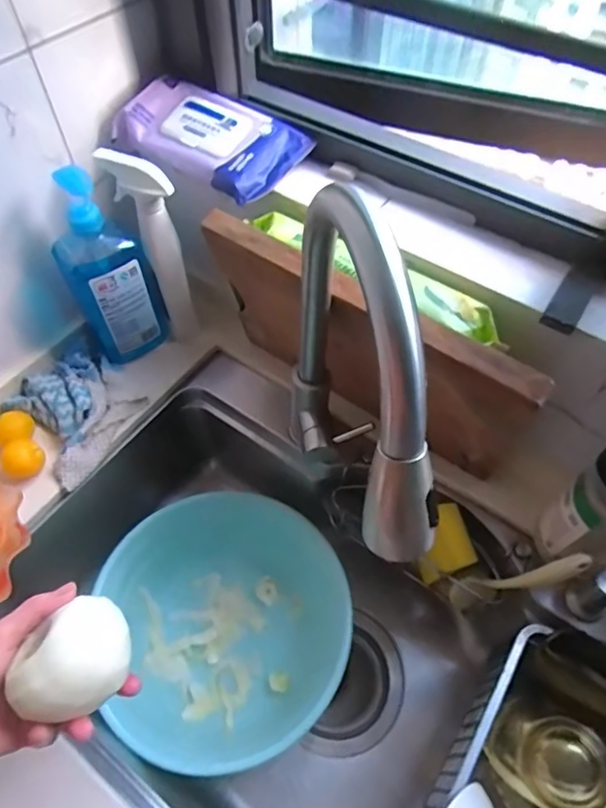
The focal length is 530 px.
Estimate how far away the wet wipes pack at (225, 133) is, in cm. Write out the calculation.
Opposite edges: (128, 101), (287, 173)
Physical size: about 20.1 cm
Apparent size = sqrt((287 - 128)^2 + (173 - 101)^2) = 175 px
Distance = focal length * physical size / apparent size = 530 * 20.1 / 175 = 60.9 cm
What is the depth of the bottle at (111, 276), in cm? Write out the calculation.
Opposite edges: (55, 170), (147, 353)
Physical size: about 25.4 cm
Apparent size = sqrt((147 - 55)^2 + (353 - 170)^2) = 205 px
Distance = focal length * physical size / apparent size = 530 * 25.4 / 205 = 65.7 cm
